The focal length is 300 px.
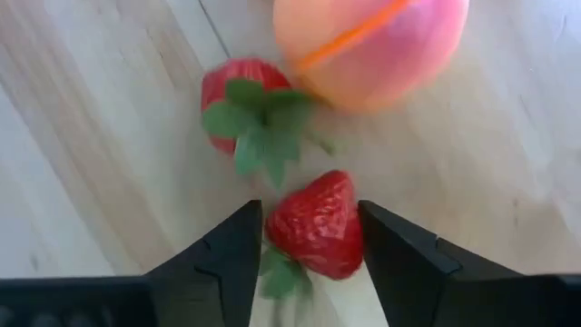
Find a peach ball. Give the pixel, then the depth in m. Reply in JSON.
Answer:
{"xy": [372, 45], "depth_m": 0.070}

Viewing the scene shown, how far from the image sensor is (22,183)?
0.120 metres

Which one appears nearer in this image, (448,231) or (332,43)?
(332,43)

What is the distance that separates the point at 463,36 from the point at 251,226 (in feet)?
0.337

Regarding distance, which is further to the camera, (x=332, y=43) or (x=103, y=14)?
(x=103, y=14)

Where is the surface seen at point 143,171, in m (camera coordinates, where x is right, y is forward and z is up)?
(-0.057, 0.117, -0.004)

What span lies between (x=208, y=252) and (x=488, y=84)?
0.371ft

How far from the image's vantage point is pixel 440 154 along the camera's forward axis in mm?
111

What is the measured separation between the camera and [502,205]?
11.0 centimetres

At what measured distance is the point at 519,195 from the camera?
10.9 centimetres

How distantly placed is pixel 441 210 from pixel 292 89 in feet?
0.238

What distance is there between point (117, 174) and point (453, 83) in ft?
0.442

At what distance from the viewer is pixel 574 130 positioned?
108 mm

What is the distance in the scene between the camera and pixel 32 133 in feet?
0.390

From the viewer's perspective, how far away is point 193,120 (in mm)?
115

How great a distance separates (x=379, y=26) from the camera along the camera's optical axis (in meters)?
0.068

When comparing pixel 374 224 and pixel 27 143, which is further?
pixel 27 143

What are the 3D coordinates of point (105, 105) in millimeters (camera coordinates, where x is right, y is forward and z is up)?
(-73, 117, 22)
